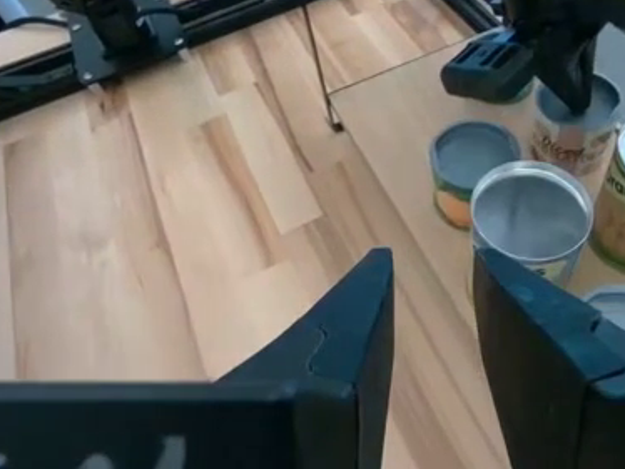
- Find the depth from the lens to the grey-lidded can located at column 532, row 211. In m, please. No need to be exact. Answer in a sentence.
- The estimated depth of the grey-lidded can located at column 532, row 211 from the camera is 0.32 m.
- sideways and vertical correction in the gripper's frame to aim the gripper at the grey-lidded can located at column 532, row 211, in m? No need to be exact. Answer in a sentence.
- The in-plane displacement from the gripper axis to the grey-lidded can located at column 532, row 211 amounts to 0.07 m to the right and 0.07 m down.
